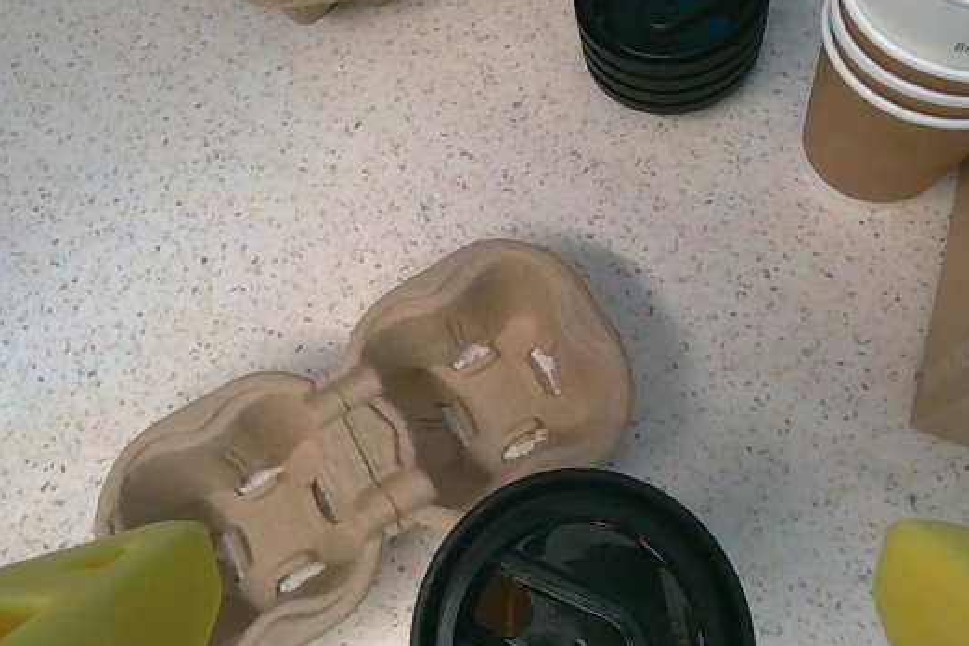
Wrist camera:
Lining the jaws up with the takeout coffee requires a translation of 1.1 centimetres right and 8.0 centimetres down.
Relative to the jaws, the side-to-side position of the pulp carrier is 6.5 centimetres left.
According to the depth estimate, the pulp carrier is 28.1 centimetres from the camera.
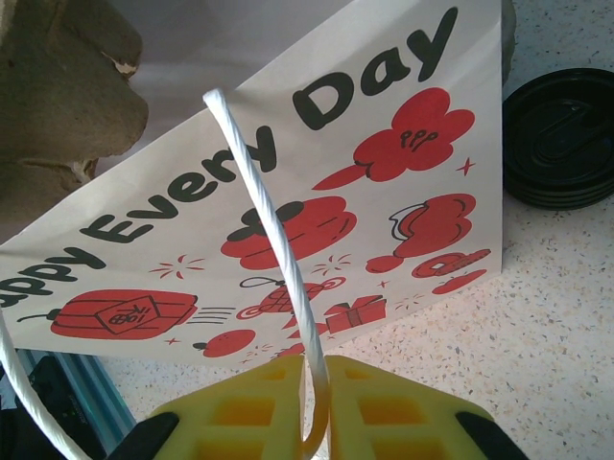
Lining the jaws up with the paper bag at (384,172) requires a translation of 2.6 centimetres right and 3.2 centimetres up.
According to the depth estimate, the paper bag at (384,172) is 13.6 centimetres from the camera.
